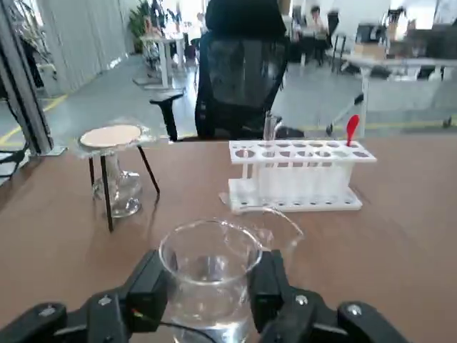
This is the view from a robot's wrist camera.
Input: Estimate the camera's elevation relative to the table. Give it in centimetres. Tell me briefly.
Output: The camera is at 28.6 centimetres.
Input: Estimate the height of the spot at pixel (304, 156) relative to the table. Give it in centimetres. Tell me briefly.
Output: It's 9.7 centimetres up.
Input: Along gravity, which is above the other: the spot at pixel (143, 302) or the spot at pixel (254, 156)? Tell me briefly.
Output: The spot at pixel (143, 302) is higher.
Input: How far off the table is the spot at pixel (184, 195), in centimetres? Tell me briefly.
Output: Its height is 0.0 centimetres.
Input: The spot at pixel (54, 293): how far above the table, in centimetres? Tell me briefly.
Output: It's 0.0 centimetres up.
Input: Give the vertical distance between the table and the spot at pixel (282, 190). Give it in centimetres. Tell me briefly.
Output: It's 2.5 centimetres up.
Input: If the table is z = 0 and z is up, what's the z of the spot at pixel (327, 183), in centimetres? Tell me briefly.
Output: Its height is 4.0 centimetres.
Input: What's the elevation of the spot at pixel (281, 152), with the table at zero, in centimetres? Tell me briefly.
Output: It's 9.6 centimetres up.
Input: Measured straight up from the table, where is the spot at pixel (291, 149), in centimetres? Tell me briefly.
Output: Its height is 9.6 centimetres.
